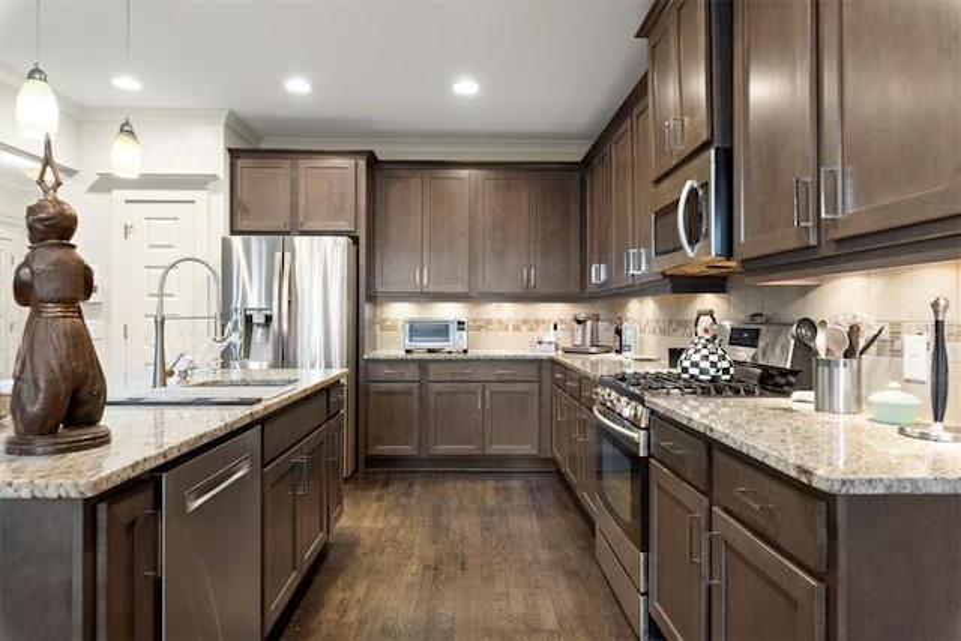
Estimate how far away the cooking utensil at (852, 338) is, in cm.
164.1
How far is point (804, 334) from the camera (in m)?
1.840
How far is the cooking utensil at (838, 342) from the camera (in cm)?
167.4
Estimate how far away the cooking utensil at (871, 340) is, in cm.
160.5
